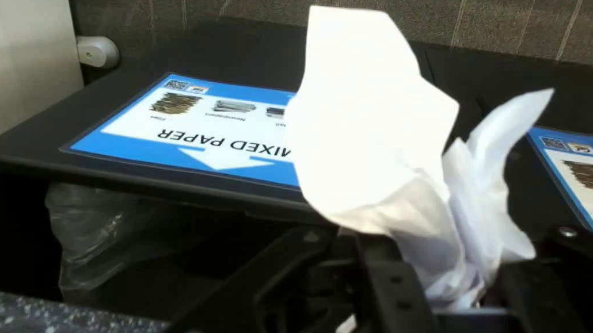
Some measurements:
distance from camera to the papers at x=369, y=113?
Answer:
13.4 cm
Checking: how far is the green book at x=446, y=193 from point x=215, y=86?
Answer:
No green book in view, so I can't say.
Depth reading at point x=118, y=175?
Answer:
38.0 cm
